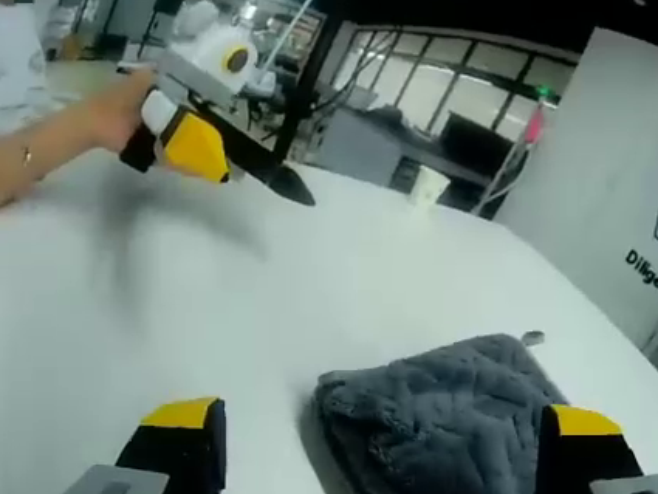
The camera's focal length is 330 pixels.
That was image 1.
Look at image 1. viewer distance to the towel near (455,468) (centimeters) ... 12
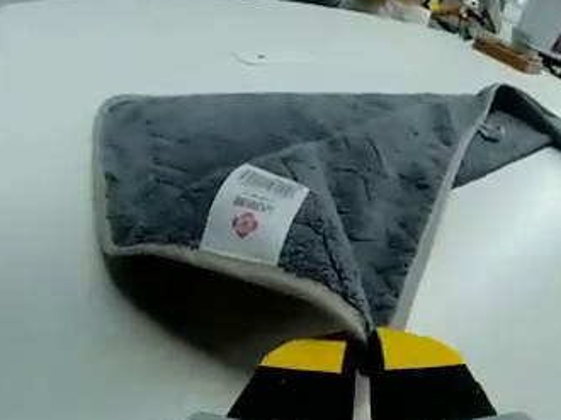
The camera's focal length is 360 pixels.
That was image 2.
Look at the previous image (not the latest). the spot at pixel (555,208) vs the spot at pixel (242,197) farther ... spot at pixel (555,208)
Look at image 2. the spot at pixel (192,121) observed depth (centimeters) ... 27
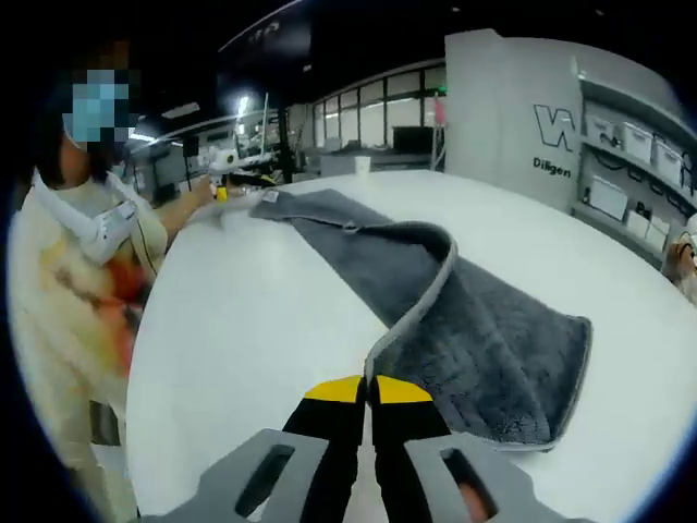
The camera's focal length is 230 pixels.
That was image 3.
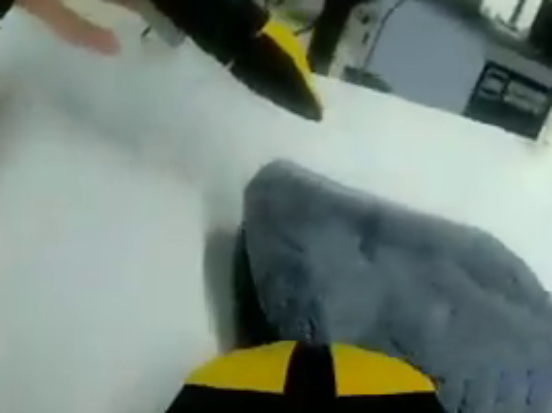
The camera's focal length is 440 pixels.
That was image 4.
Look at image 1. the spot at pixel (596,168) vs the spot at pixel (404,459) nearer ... spot at pixel (404,459)
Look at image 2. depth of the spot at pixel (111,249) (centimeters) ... 16
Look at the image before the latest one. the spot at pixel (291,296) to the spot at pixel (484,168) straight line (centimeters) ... 275
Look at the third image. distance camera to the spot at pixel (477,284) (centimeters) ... 24
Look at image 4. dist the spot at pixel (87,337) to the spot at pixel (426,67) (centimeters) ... 220
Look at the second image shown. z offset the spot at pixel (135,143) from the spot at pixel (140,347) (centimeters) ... 10
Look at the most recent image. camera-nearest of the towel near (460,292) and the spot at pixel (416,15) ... towel near (460,292)
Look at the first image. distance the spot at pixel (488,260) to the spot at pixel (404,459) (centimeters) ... 54
